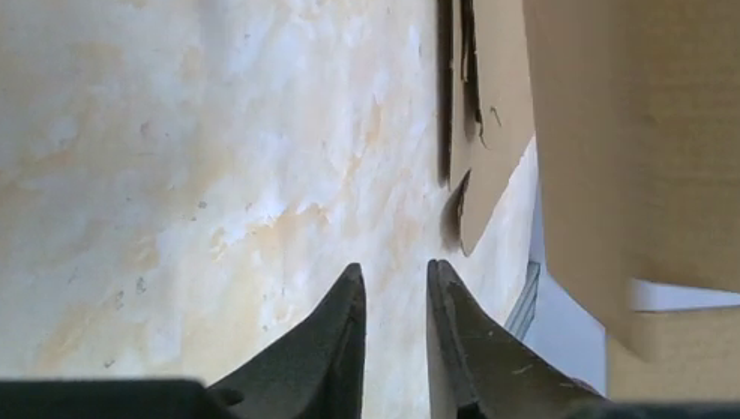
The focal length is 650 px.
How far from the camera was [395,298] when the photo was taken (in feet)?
1.12

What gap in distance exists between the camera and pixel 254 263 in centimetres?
21.1

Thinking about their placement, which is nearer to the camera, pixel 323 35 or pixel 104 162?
pixel 104 162

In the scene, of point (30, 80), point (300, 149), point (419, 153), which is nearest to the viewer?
point (30, 80)

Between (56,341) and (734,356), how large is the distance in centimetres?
16.0

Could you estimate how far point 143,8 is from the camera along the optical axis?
0.488ft

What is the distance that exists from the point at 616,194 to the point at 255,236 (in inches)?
4.33

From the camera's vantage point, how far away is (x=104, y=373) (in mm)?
159

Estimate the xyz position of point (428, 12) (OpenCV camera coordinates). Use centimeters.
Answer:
(2.9, -9.6, 31.3)

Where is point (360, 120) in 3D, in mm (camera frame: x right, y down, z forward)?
(-3, -36, 265)

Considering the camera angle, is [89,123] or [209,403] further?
[89,123]

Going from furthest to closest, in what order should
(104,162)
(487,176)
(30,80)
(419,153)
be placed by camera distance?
1. (487,176)
2. (419,153)
3. (104,162)
4. (30,80)

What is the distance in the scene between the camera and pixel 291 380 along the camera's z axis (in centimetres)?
8.3

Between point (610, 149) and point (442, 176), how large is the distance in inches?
8.63

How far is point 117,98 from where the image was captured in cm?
14.7

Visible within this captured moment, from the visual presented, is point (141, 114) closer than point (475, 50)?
Yes

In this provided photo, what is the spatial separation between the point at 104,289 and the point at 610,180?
12.7cm

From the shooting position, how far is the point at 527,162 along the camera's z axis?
0.61 m

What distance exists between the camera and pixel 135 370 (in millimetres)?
169

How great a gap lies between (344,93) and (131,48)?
0.360 feet

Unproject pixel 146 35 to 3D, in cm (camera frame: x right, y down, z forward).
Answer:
(-5.2, -4.1, 15.2)

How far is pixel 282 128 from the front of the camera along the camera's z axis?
21.3 centimetres

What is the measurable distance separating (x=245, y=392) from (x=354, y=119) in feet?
0.63
